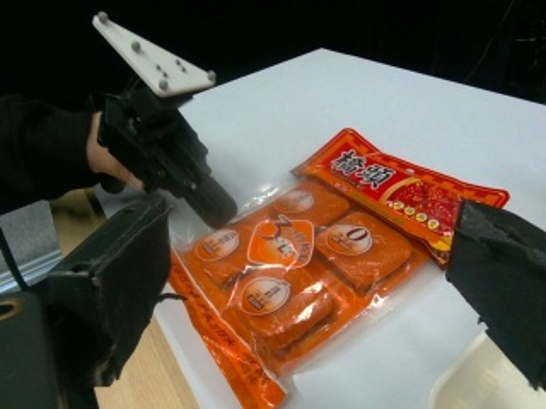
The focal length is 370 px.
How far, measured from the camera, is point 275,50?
55.31 inches

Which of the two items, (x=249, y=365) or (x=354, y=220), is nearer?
(x=249, y=365)

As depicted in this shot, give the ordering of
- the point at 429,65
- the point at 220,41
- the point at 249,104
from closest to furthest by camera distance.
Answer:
the point at 249,104
the point at 220,41
the point at 429,65

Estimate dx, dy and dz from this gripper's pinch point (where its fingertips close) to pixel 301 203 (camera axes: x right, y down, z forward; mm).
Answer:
(16, -7, 217)

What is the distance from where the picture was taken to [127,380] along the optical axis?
0.264 meters

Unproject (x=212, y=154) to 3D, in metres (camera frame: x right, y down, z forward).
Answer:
(-0.076, -0.064, 0.469)

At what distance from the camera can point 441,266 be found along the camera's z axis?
10.96 inches

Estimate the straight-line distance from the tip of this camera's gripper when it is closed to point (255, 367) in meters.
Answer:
0.152

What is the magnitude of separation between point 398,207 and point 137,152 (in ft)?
0.737

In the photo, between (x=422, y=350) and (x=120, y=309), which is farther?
(x=422, y=350)

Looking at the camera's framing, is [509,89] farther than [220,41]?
Yes

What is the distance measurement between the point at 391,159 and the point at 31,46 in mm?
1012

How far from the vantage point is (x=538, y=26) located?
157.2 cm

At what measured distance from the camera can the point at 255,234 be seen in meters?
0.303

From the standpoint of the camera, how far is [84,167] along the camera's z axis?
36.0cm

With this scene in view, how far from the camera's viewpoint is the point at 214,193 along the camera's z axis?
1.036 ft

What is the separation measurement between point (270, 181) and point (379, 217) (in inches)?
5.35

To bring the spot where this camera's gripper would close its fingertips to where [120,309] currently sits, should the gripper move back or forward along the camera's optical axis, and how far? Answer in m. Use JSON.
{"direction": "back", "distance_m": 0.042}

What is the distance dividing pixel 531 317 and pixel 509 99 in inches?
19.99

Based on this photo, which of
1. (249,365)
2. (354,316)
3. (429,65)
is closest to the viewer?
(249,365)

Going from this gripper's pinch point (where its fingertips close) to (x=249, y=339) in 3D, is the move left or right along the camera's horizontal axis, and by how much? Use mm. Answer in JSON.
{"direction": "left", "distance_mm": 24}

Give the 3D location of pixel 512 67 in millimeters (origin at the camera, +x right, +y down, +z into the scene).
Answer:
(992, -569, 1523)

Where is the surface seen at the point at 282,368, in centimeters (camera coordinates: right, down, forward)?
(0.6, 10.5, 23.6)

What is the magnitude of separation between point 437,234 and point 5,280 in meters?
1.391

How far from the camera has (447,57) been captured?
1.465 metres

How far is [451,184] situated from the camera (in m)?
0.326

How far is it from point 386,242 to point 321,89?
14.32 inches
